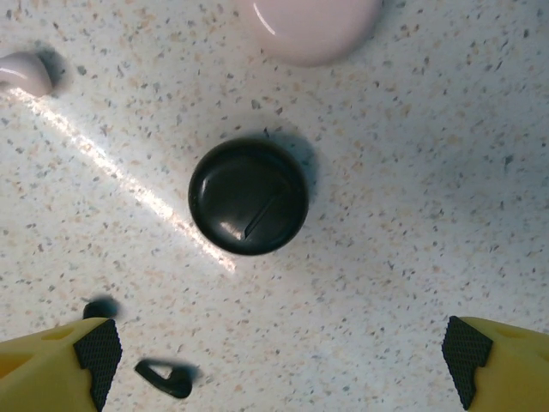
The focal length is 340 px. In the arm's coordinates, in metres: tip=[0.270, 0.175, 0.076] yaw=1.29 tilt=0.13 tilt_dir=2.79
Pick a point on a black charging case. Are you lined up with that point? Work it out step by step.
Black charging case: at (250, 209)
Going straight down, the gripper lands at: (278, 254)
Gap right in the image ~ -0.011 m
Gap up in the image ~ 0.021 m
Image right, in the arm's axes = (cos(yaw), sin(yaw)) = (cos(1.29), sin(1.29)) = (0.277, 0.961)
Image up, in the arm's axes = (-sin(yaw), cos(yaw)) = (-0.961, 0.277)
Move = gap right * image right + gap up * image up = -0.011 * (0.277, 0.961) + 0.021 * (-0.961, 0.277) = (-0.023, -0.005) m
New position = tip + move = (0.270, 0.175) + (-0.023, -0.005) = (0.247, 0.170) m
Length of the move = sqrt((-0.023)**2 + (-0.005)**2) = 0.024 m
Lined up (within 0.02 m)? 0.024 >= 0.02, so no
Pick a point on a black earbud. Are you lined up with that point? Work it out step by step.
Black earbud: at (163, 378)
Going straight down, the gripper lands at: (278, 254)
Gap right in the image ~ -0.062 m
Gap up in the image ~ -0.079 m
Image right, in the arm's axes = (cos(yaw), sin(yaw)) = (cos(1.29), sin(1.29)) = (0.277, 0.961)
Image up, in the arm's axes = (-sin(yaw), cos(yaw)) = (-0.961, 0.277)
Move = gap right * image right + gap up * image up = -0.062 * (0.277, 0.961) + (-0.079) * (-0.961, 0.277) = (0.059, -0.081) m
New position = tip + move = (0.270, 0.175) + (0.059, -0.081) = (0.329, 0.094) m
Length of the move = sqrt(0.059**2 + (-0.081)**2) = 0.100 m
Lined up (within 0.02 m)? 0.100 >= 0.02, so no
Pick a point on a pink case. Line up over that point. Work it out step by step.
Pink case: at (309, 26)
Going straight down, the gripper lands at: (278, 254)
Gap right in the image ~ 0.011 m
Gap up in the image ~ 0.085 m
Image right, in the arm's axes = (cos(yaw), sin(yaw)) = (cos(1.29), sin(1.29)) = (0.277, 0.961)
Image up, in the arm's axes = (-sin(yaw), cos(yaw)) = (-0.961, 0.277)
Move = gap right * image right + gap up * image up = 0.011 * (0.277, 0.961) + 0.085 * (-0.961, 0.277) = (-0.079, 0.034) m
New position = tip + move = (0.270, 0.175) + (-0.079, 0.034) = (0.191, 0.209) m
Length of the move = sqrt((-0.079)**2 + 0.034**2) = 0.086 m
Lined up before moving (within 0.02 m)? 0.086 >= 0.02, so no
